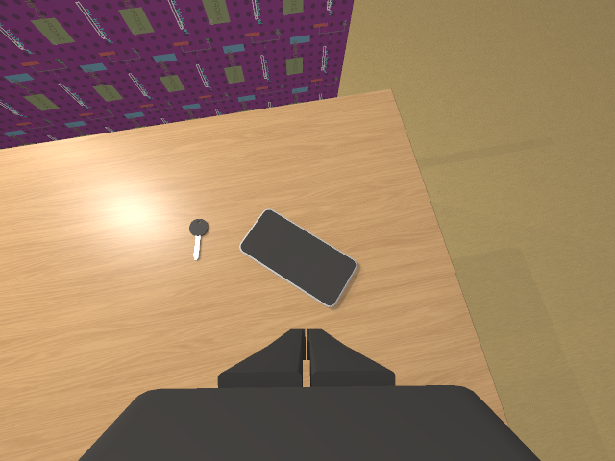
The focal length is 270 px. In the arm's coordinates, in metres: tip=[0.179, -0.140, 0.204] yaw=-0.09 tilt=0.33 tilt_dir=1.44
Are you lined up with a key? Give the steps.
Key: at (198, 232)
Going straight down, the gripper lands at: (302, 319)
Gap right in the image: about -0.143 m
Gap up in the image: about 0.116 m
Image right, in the arm's axes = (cos(yaw), sin(yaw)) = (cos(-0.09), sin(-0.09)) = (0.996, -0.090)
Image up, in the arm's axes = (-sin(yaw), cos(yaw)) = (0.090, 0.996)
Move = gap right * image right + gap up * image up = -0.143 * (0.996, -0.090) + 0.116 * (0.090, 0.996) = (-0.132, 0.128) m
Goal = tip + move = (0.179, -0.140) + (-0.132, 0.128) = (0.047, -0.012) m
Length of the move = sqrt((-0.132)^2 + 0.128^2) = 0.184 m
Lined up (within 0.02 m)? 0.184 >= 0.02, so no
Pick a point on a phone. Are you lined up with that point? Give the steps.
Phone: at (299, 257)
Going straight down, the gripper lands at: (302, 319)
Gap right in the image: about -0.004 m
Gap up in the image: about 0.079 m
Image right, in the arm's axes = (cos(yaw), sin(yaw)) = (cos(-0.09), sin(-0.09)) = (0.996, -0.090)
Image up, in the arm's axes = (-sin(yaw), cos(yaw)) = (0.090, 0.996)
Move = gap right * image right + gap up * image up = -0.004 * (0.996, -0.090) + 0.079 * (0.090, 0.996) = (0.003, 0.079) m
Goal = tip + move = (0.179, -0.140) + (0.003, 0.079) = (0.182, -0.061) m
Length of the move = sqrt(0.003^2 + 0.079^2) = 0.079 m
Lined up (within 0.02 m)? 0.079 >= 0.02, so no
